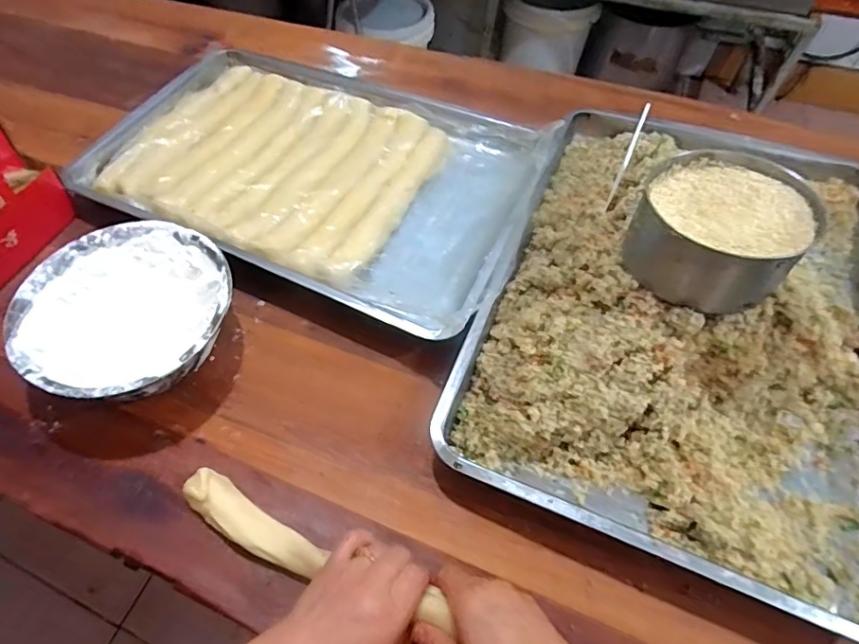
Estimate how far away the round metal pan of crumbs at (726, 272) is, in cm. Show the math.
Edges: (626, 231), (823, 231)
Physical span ≈ 18.2 cm
Span in pixels = 823 − 626 = 197 px
Focal length ≈ 540 px
Depth = focal length × physical span ÷ span in pixels = 540 × 18.2 ÷ 197 = 49.9 cm
